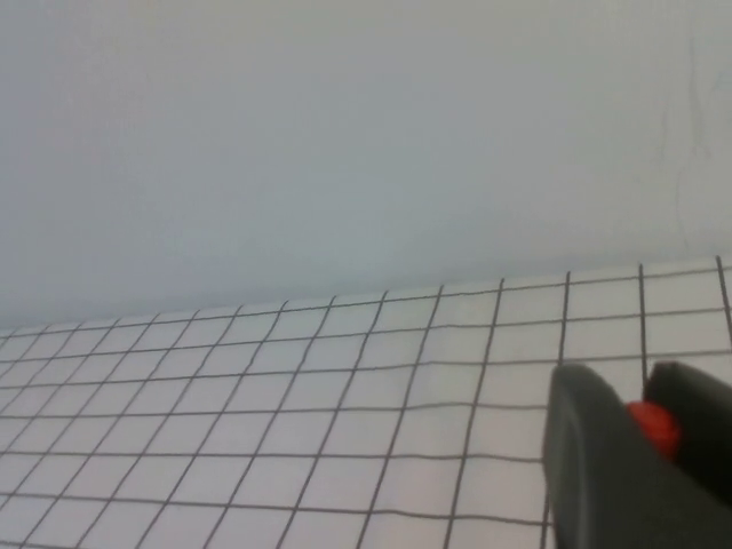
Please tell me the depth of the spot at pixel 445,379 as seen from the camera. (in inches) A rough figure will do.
It's 18 in away.
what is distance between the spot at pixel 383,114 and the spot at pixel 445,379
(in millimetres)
They're about 187 mm apart.
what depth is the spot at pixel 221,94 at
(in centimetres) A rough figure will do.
It's roughly 51 cm from the lens.
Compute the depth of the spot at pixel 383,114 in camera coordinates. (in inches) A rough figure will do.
Looks like 19 in.
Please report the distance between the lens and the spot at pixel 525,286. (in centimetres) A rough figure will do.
The depth is 52 cm.
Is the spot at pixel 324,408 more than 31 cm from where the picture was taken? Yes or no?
Yes
